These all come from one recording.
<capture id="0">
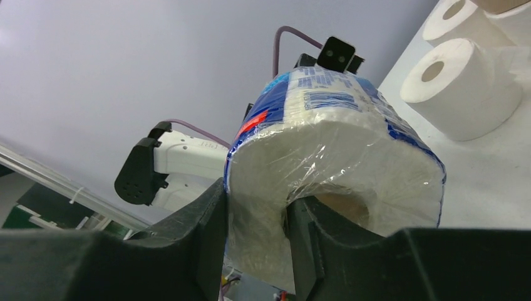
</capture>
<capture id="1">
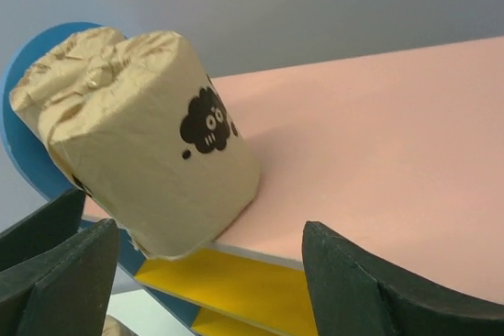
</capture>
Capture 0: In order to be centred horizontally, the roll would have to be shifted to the left.
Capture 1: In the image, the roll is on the left.
